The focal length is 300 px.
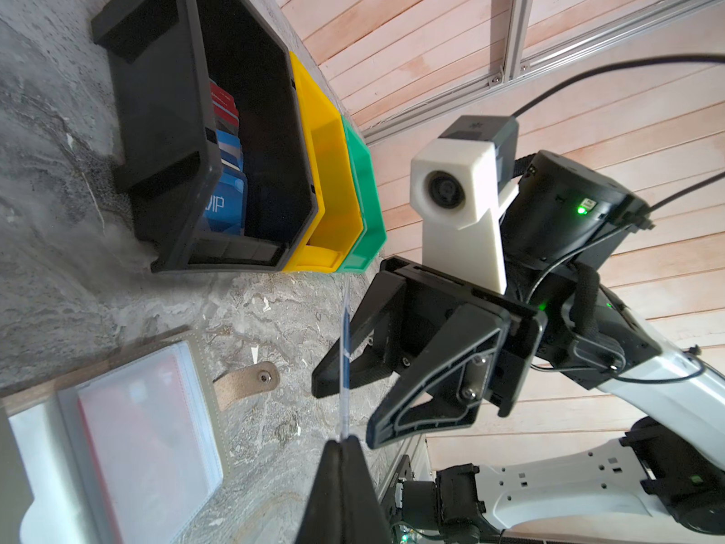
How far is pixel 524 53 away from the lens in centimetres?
75.4

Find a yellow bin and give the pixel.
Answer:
[328,188]

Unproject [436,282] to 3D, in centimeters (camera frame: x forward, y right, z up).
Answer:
(18.1, 4.2, -0.6)

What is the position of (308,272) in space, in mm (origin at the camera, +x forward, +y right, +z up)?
(390, -71, -1)

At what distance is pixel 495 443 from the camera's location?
0.776 m

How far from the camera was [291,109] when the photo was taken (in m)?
0.263

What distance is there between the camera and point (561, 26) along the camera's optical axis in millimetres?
707

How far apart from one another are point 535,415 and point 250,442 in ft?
2.425

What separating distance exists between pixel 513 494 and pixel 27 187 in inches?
22.01

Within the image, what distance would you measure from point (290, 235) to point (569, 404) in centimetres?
77.2

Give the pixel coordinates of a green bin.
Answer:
[364,197]

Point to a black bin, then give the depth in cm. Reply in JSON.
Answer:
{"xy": [160, 118], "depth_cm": 17.1}

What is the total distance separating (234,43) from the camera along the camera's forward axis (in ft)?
0.794

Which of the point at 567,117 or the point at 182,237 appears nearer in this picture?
the point at 182,237

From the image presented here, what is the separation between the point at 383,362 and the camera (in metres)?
0.199

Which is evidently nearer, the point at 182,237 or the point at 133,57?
the point at 182,237

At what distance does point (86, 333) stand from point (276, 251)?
137mm

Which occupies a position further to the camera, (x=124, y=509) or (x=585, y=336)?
(x=585, y=336)

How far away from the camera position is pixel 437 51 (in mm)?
692

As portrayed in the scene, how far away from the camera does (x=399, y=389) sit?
0.134 meters
